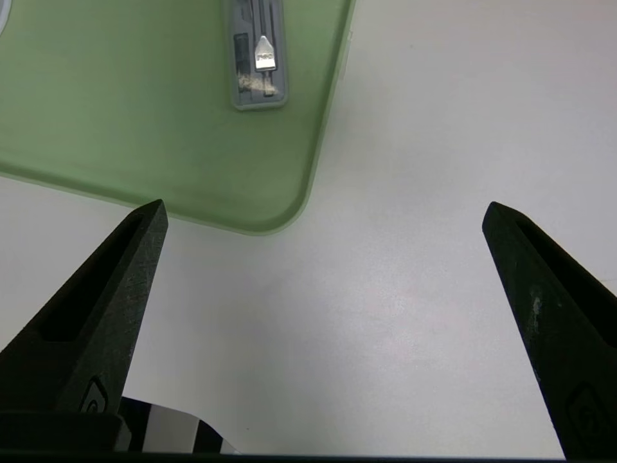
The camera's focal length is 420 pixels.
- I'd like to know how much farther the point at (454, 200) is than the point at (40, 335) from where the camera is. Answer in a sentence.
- Depth-wise, the point at (454, 200) exceeds the point at (40, 335) by 207 millimeters.
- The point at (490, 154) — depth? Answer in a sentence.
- The camera's distance to the point at (490, 154) comes out to 275 millimeters.
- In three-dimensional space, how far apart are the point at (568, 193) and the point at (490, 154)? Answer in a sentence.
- In the real scene, the point at (568, 193) and the point at (490, 154) are separated by 58 millimeters, point to point.
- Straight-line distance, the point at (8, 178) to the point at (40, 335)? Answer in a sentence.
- The vector from the point at (8, 178) to the point at (40, 335) has a length of 267 millimeters.
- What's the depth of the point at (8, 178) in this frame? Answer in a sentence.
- The z-distance from the camera to the point at (8, 178) is 278 millimeters.
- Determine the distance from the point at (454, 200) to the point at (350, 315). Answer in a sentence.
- A string stretched from the point at (454, 200) to the point at (350, 315) would measure 104 millimeters.
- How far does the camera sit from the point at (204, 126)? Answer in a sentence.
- Relative to the camera, the point at (204, 126) sits at a depth of 272 millimeters.
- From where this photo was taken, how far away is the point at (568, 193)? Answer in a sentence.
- In this image, the depth of the point at (568, 193) is roughly 278 millimeters.
